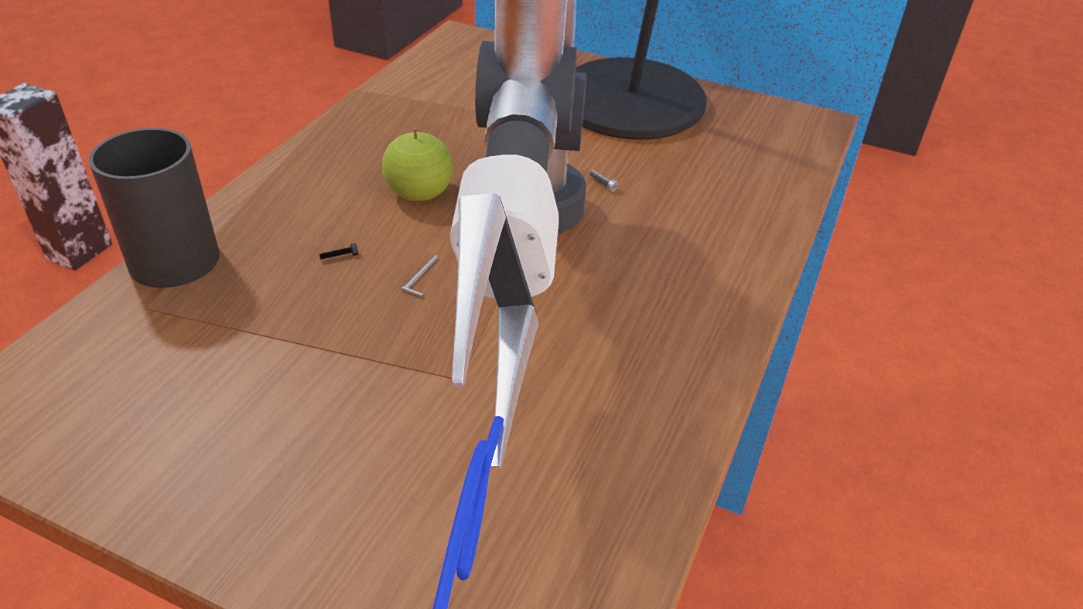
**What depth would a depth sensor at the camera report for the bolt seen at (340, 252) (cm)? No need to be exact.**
About 74 cm.

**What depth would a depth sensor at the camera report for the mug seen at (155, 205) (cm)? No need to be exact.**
About 66 cm.

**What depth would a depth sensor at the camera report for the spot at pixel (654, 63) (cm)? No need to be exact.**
About 101 cm.

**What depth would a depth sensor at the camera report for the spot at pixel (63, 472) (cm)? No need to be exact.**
About 57 cm.

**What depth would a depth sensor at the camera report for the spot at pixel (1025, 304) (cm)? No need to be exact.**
About 210 cm.

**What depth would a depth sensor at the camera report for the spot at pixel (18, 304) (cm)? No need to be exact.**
About 197 cm.

